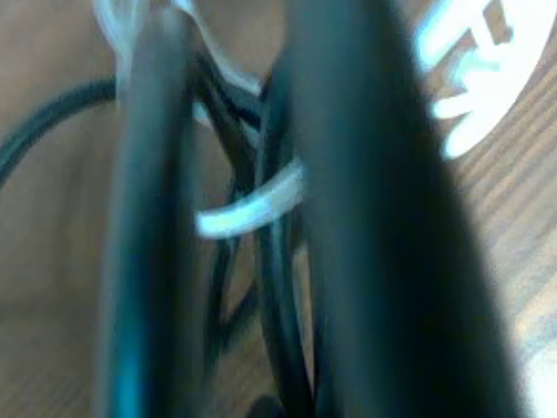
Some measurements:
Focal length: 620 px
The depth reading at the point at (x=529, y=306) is 16.3 centimeters.
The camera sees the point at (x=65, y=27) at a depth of 20.3 centimeters.
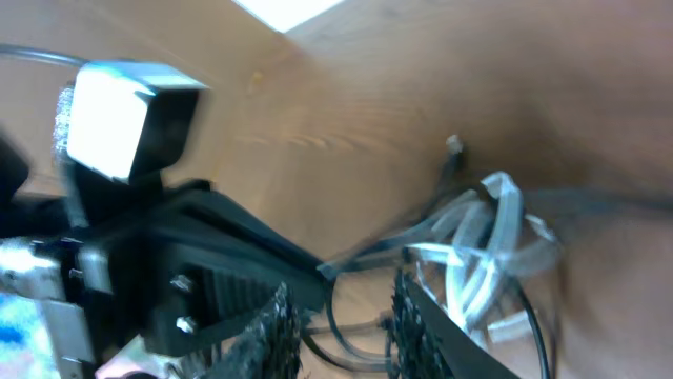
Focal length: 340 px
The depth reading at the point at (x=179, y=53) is 85.9 centimeters.
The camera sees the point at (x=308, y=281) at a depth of 14.5 centimeters.
